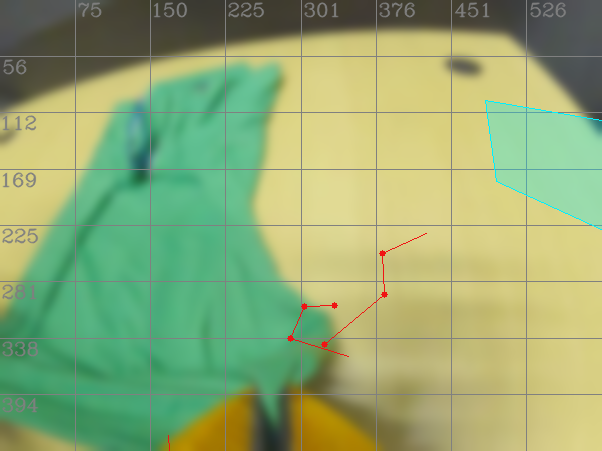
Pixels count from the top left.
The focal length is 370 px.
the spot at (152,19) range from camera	0.49 m
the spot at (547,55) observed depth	0.45 m
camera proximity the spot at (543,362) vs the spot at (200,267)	the spot at (543,362)
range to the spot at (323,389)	0.22 m
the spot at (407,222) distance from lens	0.29 m
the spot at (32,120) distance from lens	0.57 m
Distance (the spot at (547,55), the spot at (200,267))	0.65 m
